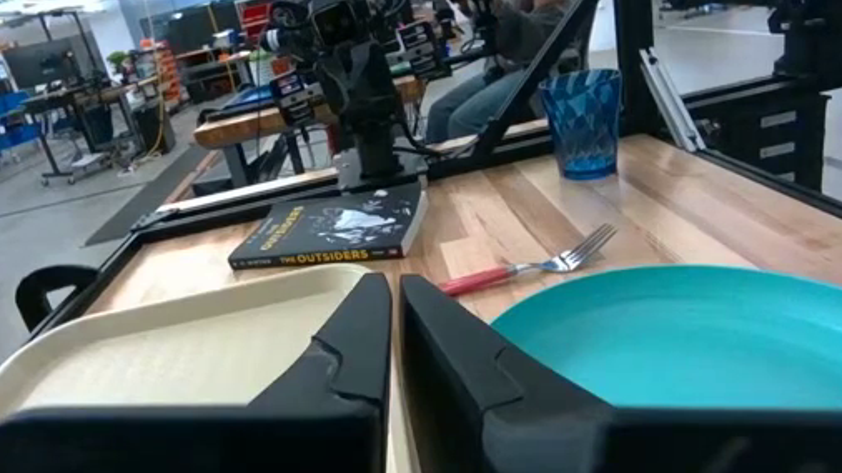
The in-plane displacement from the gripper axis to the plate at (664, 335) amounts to 18.9 centimeters to the right and 14.1 centimeters down.
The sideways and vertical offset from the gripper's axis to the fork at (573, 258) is 17.8 centimeters to the right and 14.7 centimeters down.
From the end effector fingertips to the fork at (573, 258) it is 40.4 centimeters.
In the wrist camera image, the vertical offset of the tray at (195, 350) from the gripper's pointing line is 22.9 centimeters down.
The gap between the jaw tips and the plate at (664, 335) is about 31.1 centimeters.
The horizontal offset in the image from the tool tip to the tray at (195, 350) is 15.6 centimeters to the left.
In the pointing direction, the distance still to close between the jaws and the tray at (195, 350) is 31.3 centimeters.
